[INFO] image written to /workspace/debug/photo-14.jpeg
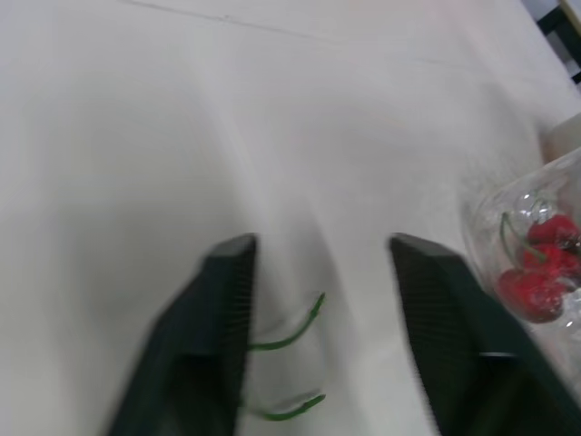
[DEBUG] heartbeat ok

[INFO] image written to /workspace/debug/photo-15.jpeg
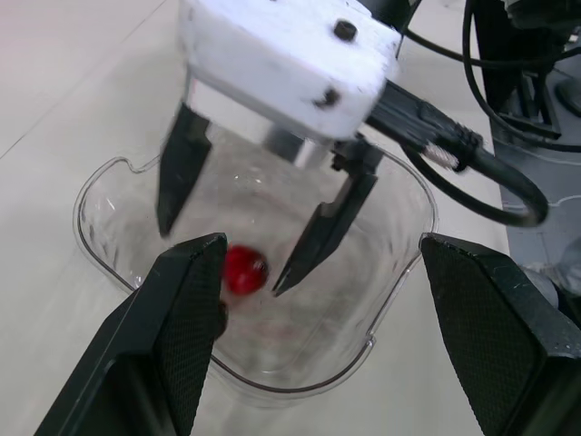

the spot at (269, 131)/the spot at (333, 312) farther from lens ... The spot at (333, 312)
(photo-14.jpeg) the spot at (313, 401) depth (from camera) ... 13 centimetres
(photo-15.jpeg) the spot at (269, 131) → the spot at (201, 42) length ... 3 centimetres
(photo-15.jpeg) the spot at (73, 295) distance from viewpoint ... 21 centimetres
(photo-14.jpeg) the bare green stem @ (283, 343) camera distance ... 13 centimetres
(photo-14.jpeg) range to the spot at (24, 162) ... 11 centimetres
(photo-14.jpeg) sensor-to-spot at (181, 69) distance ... 16 centimetres
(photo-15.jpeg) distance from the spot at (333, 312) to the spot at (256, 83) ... 18 centimetres
